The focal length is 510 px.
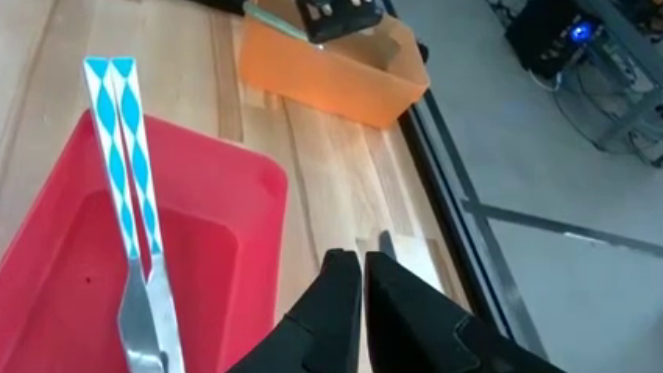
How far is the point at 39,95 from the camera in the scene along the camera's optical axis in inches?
14.36

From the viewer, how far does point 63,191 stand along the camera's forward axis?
28.3 cm

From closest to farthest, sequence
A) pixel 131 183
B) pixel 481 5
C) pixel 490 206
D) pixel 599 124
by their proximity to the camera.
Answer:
pixel 131 183 → pixel 490 206 → pixel 599 124 → pixel 481 5

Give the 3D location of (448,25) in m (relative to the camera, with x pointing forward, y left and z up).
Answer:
(3.191, -0.729, 1.005)

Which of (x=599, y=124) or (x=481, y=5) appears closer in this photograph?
(x=599, y=124)

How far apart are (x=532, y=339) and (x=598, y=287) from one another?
0.556 meters

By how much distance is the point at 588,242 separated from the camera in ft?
7.332

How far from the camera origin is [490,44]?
330.0cm

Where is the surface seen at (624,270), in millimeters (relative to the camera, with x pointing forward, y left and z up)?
(2216, -1277, -367)

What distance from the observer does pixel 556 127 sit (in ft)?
9.501

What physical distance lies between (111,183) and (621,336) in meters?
2.110

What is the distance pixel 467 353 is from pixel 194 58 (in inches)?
17.96

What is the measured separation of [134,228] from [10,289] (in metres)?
0.065

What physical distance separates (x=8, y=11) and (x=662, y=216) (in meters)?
3.123

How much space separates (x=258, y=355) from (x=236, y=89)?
16.96 inches

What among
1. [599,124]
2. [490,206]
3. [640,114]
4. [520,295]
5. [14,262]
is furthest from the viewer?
[599,124]

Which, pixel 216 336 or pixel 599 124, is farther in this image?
pixel 599 124

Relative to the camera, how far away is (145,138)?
29.3 cm

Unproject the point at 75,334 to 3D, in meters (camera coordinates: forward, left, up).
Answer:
(0.268, 0.137, -0.079)

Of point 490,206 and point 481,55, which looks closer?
point 490,206

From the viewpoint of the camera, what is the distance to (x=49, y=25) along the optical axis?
1.367 ft

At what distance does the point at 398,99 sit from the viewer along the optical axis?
0.501m

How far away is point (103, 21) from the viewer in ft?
1.478
